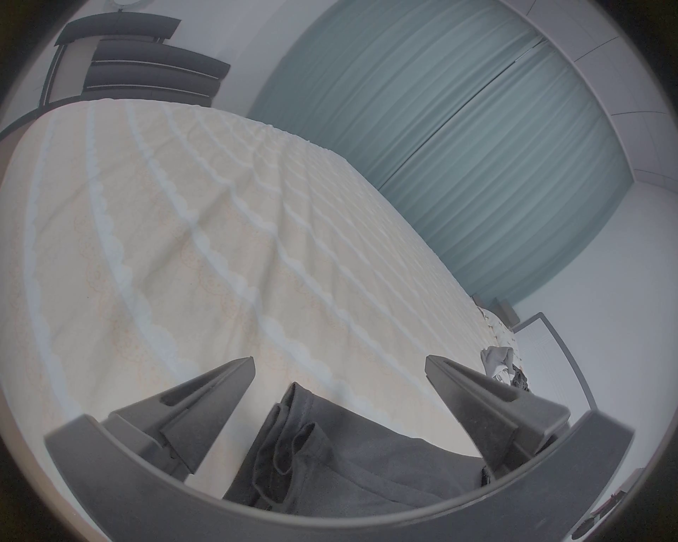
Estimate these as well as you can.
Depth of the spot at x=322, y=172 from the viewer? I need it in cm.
Around 52.3 centimeters.
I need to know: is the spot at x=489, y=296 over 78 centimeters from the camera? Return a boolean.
True
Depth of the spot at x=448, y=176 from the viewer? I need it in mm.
Around 1199 millimeters.
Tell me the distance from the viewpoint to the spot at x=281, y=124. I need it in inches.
Around 57.1 inches.
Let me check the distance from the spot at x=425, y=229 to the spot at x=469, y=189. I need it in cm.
Around 48.8 centimeters.
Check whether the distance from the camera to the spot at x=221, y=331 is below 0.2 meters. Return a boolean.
True
